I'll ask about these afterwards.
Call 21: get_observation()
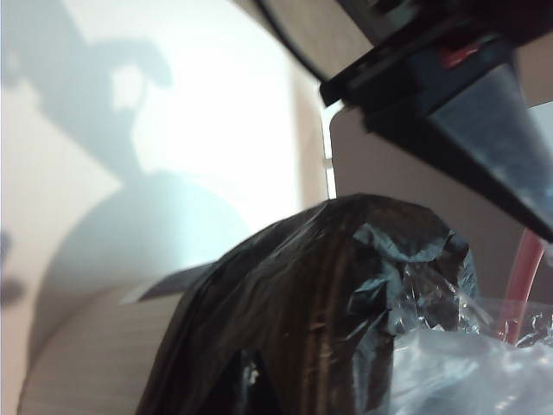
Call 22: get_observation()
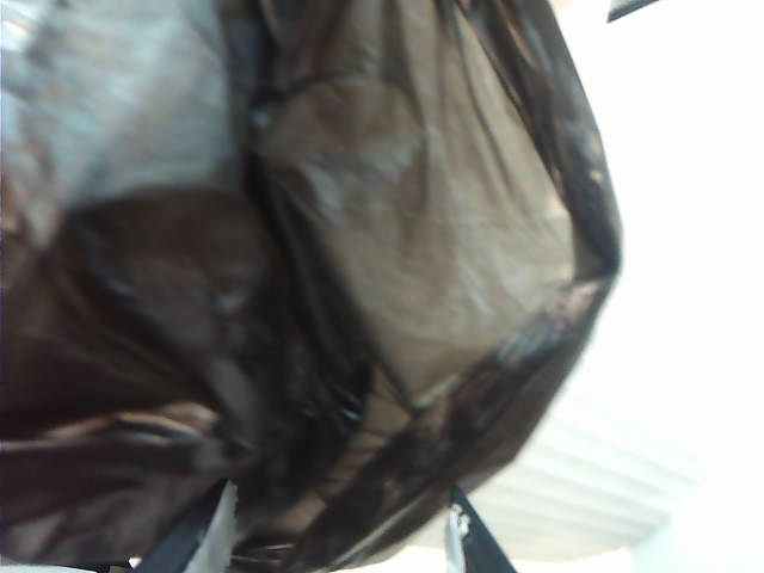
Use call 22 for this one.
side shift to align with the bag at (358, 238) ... 0.3 cm right
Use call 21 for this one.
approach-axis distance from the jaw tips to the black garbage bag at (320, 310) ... 4.4 cm
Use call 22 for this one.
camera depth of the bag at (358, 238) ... 9.2 cm
